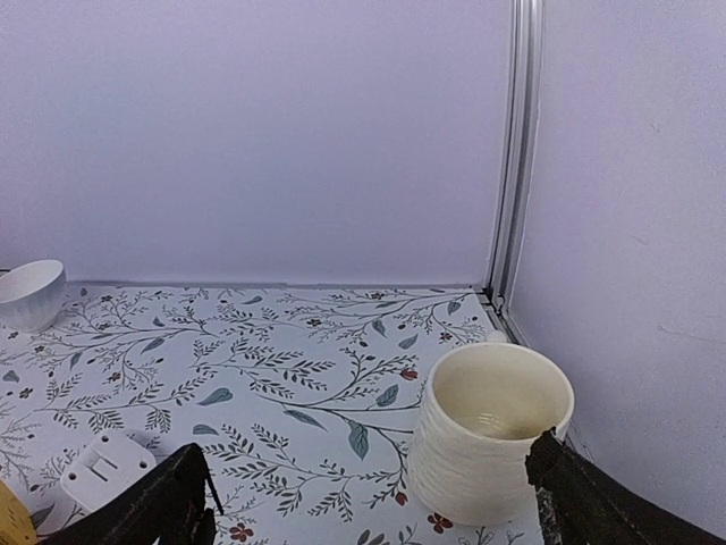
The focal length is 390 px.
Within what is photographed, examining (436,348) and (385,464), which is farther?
(436,348)

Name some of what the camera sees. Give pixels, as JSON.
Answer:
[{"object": "cream cup", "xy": [494, 433]}]

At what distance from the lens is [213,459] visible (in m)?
0.248

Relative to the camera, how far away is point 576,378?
330 millimetres

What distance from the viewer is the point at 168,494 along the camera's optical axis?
0.071 m

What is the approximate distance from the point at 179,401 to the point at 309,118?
33.1 cm

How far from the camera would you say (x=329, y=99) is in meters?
0.416

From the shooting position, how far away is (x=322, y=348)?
0.378 metres

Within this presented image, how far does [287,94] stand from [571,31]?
319 mm

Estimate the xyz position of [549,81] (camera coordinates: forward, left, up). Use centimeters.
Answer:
(36.1, -20.4, 20.9)

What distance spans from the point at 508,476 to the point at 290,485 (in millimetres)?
144

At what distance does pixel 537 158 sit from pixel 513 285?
6.68 inches

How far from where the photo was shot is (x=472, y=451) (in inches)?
7.07

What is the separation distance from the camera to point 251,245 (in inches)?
19.30

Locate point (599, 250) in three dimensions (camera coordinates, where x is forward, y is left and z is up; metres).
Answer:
(0.305, -0.211, 0.018)

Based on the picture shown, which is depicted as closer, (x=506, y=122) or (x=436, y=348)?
(x=436, y=348)

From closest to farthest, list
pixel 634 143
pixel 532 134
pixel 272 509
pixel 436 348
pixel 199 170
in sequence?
pixel 272 509
pixel 634 143
pixel 436 348
pixel 532 134
pixel 199 170

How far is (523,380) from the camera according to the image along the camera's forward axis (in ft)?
0.803
